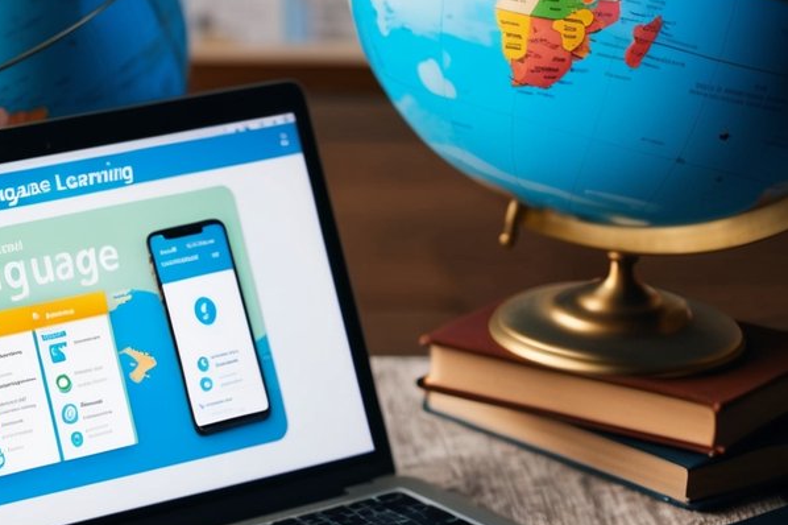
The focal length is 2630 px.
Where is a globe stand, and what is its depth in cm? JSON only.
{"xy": [614, 326], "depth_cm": 132.4}
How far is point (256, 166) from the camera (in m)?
1.24
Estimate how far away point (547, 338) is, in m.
1.32
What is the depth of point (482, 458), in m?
1.32
